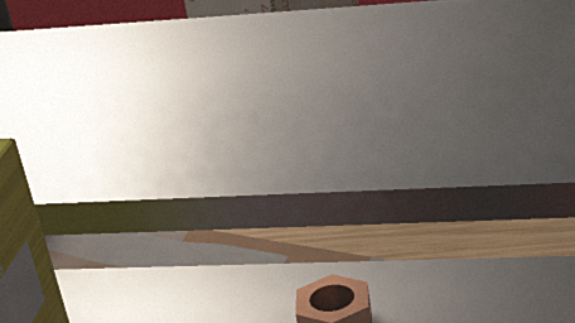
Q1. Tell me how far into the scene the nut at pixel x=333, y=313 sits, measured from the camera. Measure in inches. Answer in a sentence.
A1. By my estimate, the nut at pixel x=333, y=313 is 20.8 inches from the camera.

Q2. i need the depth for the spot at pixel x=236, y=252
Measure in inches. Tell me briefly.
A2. The depth at the spot at pixel x=236, y=252 is 25.1 inches.

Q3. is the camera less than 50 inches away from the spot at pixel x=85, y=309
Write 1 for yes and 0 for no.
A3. 1

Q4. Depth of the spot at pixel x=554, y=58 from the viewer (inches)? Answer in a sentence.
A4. From the viewpoint of this photo, the spot at pixel x=554, y=58 is 17.7 inches away.

